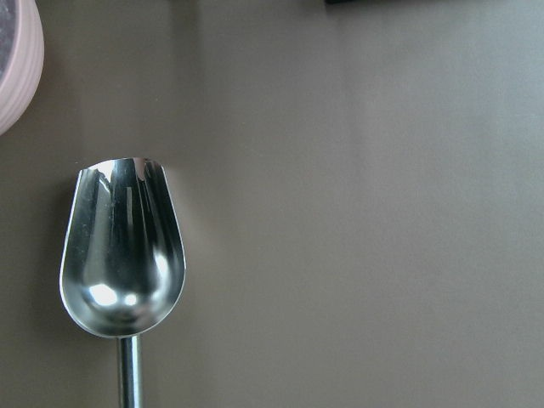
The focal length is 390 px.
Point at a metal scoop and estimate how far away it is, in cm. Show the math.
Pixel: (123, 264)
Opposite edges: (59, 271), (181, 290)
Span in the image = sqrt((181 - 59)**2 + (290 - 271)**2) = 123 px
True span ~ 9.8 cm
Distance from the camera = focal length * true span / span in the image = 390 * 9.8 / 123 = 31.1 cm
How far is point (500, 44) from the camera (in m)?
0.379
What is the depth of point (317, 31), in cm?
36.8
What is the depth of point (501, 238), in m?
0.376
